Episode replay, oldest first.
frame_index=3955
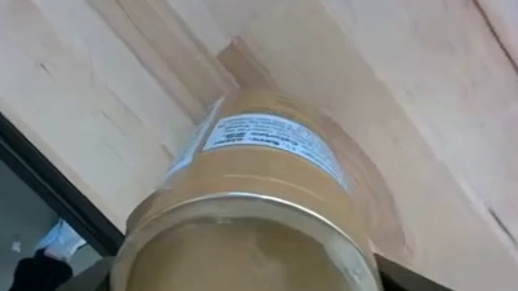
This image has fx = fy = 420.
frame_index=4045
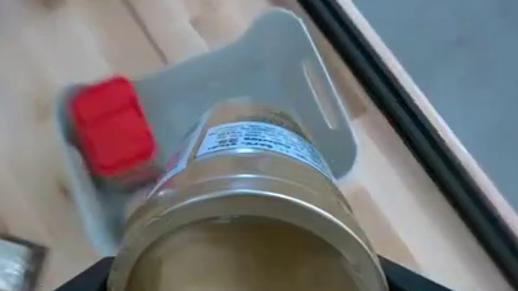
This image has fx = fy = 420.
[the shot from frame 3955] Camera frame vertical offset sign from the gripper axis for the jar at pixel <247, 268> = up
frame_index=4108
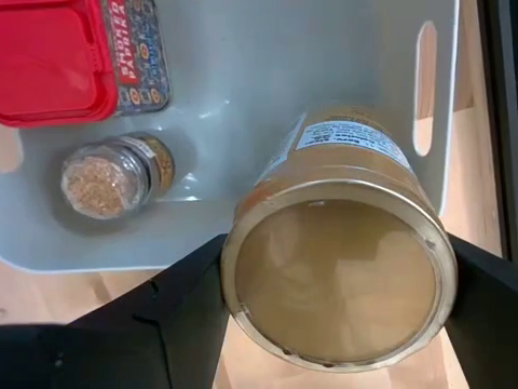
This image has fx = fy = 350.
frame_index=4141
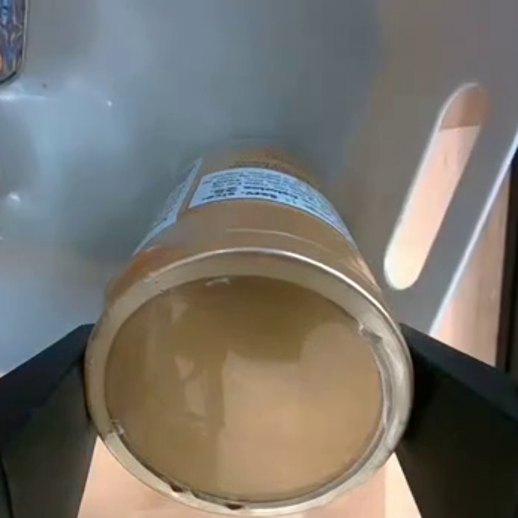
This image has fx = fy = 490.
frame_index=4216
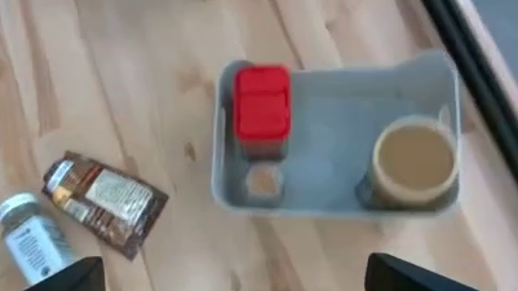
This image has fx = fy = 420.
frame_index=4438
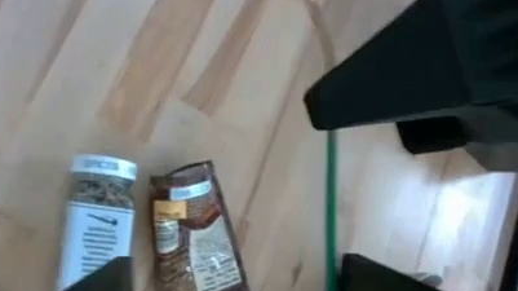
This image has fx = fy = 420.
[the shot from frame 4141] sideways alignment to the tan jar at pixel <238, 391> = left: 0.3 cm
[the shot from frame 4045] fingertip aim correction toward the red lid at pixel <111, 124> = left: 7.6 cm, then up: 0.6 cm
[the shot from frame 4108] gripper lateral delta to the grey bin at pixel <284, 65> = left: 2.2 cm
